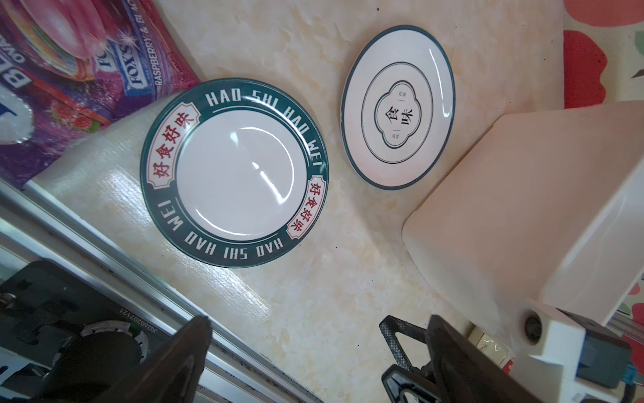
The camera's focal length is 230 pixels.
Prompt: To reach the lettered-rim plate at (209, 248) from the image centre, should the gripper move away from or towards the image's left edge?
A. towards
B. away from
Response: A

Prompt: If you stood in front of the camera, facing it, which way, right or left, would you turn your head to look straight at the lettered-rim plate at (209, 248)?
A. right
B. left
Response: A

